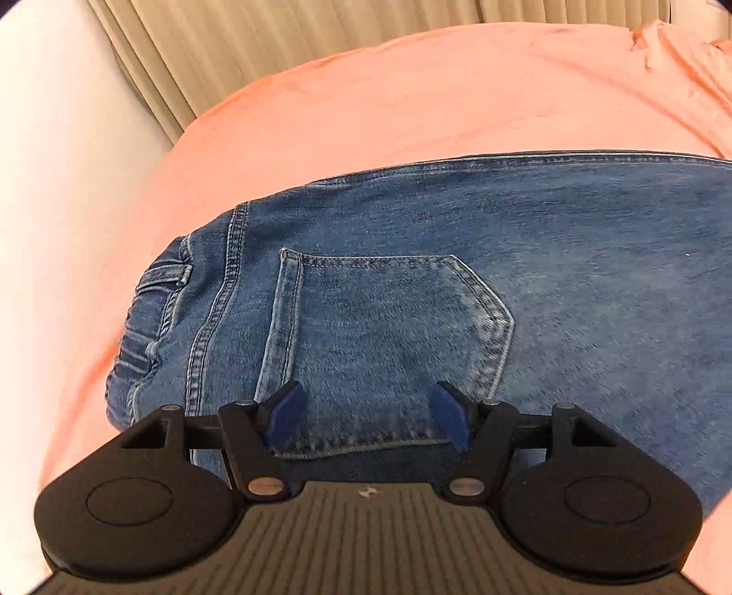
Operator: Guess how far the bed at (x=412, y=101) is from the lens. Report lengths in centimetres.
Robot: 34.1
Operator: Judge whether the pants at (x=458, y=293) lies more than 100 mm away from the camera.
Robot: Yes
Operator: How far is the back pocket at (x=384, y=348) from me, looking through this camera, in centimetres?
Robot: 17.5
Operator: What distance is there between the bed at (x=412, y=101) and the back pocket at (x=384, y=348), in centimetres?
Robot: 31.1
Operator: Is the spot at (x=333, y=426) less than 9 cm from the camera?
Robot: No
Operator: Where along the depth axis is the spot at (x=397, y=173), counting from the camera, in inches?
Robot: 9.1
